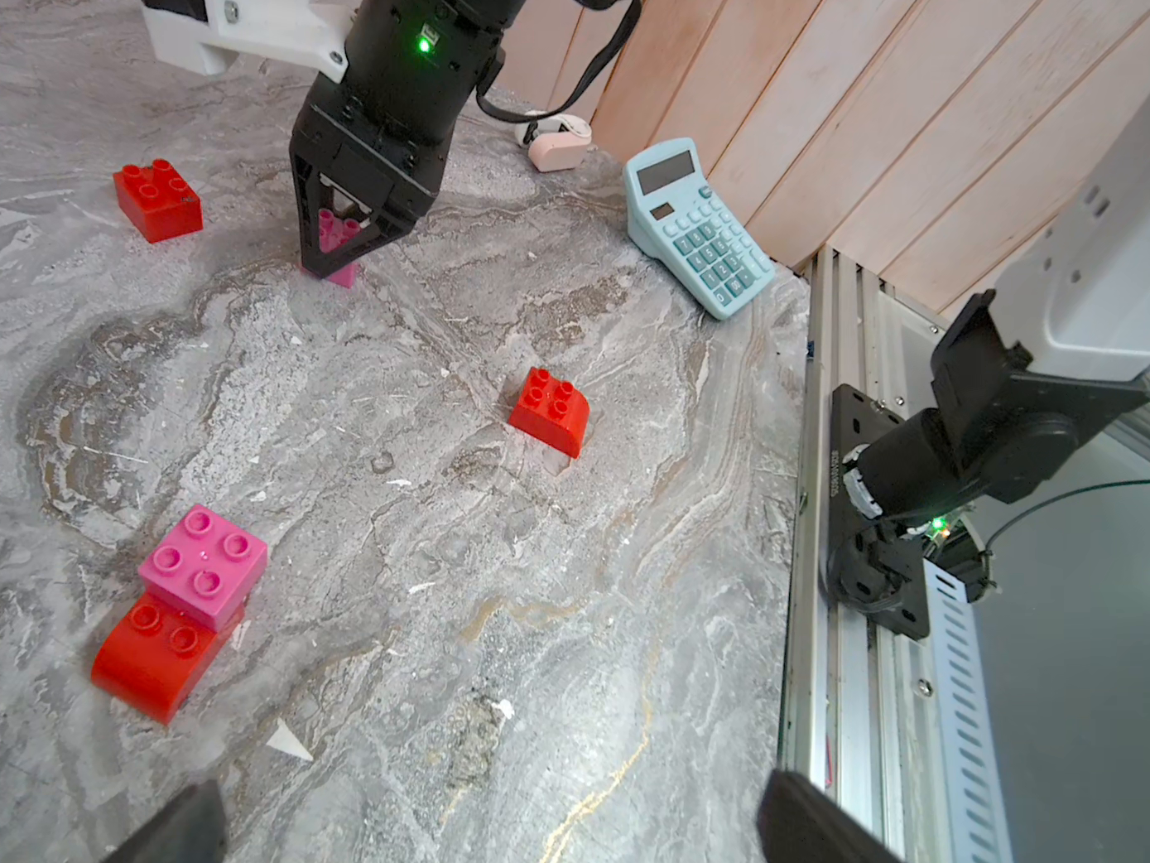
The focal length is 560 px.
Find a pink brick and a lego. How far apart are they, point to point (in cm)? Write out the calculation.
Pink brick: pixel (201, 571), depth ≈ 19.9 cm
Lego: pixel (162, 206), depth ≈ 30.2 cm
Difference across the image ≈ 18.6 cm
Depth difference = 30.2 - 19.9 = 10.3 cm
Total distance = √(difference across the image² + depth difference²) = √(18.6² + 10.3²) = 21.3 cm
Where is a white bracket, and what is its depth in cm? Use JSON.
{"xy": [267, 23], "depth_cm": 24.7}
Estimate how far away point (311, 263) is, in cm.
32.0
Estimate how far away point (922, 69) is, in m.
0.474
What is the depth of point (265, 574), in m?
0.247
